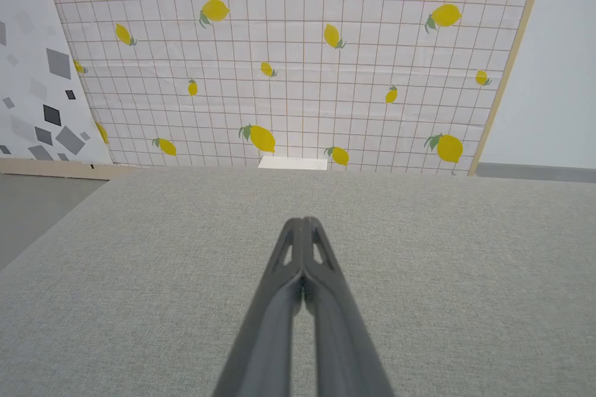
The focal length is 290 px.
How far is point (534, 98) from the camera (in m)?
0.98
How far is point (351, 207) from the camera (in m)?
0.36
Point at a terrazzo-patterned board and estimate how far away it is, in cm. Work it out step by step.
Location: (351, 82)
Opposite edges: (83, 87), (499, 87)
Apparent size = 499 - 83 = 416 px
True size ≈ 126.2 cm
Depth = focal length · true size / apparent size = 290 · 126.2 / 416 = 88.0 cm
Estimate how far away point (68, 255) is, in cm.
31.3
